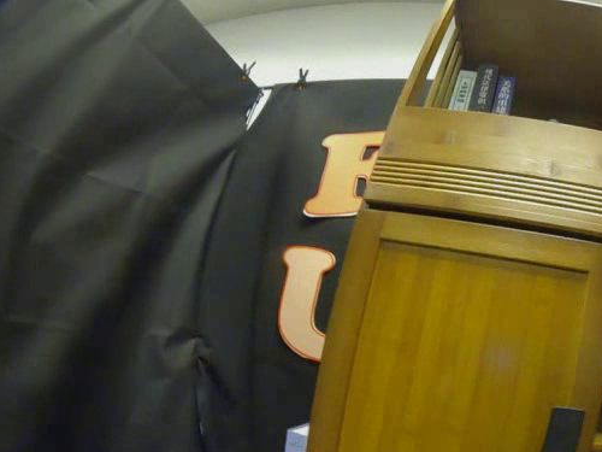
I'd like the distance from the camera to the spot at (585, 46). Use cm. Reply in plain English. Relative to the camera, the spot at (585, 46) sits at a depth of 47.8 cm.
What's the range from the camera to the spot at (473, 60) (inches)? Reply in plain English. Along the camera's viewing axis, the spot at (473, 60) is 25.2 in out.
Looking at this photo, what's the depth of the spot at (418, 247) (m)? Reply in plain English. From where the picture was taken, the spot at (418, 247) is about 0.330 m away.
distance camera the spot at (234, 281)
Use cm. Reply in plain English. The spot at (234, 281) lies at roughly 99.3 cm from the camera.
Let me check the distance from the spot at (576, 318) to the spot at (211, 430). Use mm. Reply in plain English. The segment joining the spot at (576, 318) and the spot at (211, 430) has a length of 937 mm.
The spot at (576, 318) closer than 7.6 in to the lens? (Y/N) N.
